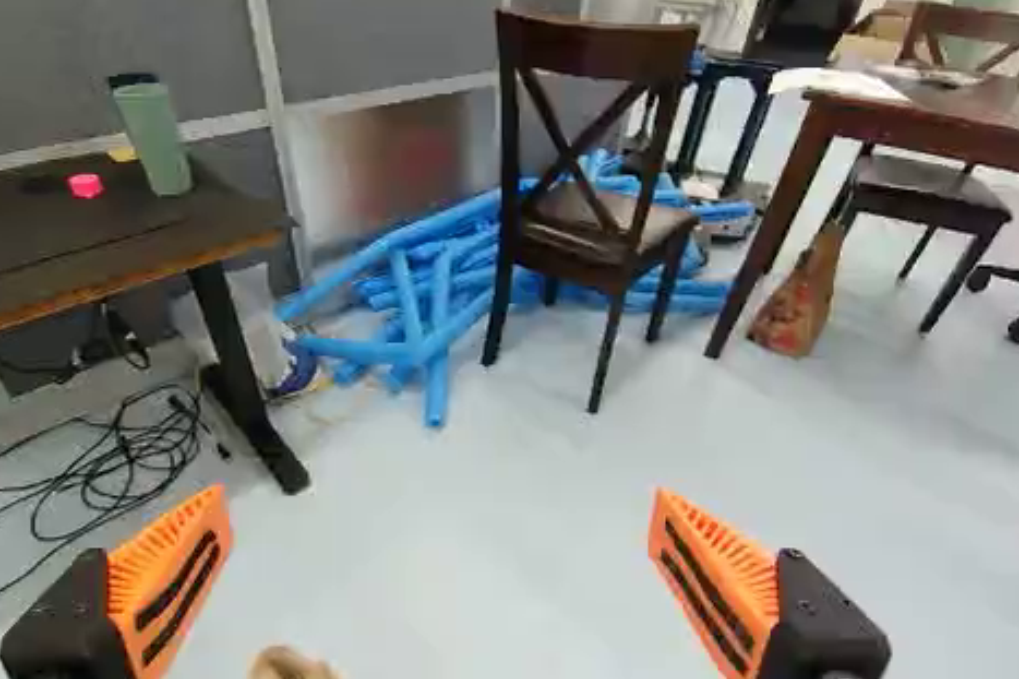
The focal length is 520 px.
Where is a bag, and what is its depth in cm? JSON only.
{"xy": [793, 317], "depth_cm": 161.0}
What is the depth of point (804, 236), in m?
2.297
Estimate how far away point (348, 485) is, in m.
1.265
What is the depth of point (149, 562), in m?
0.136
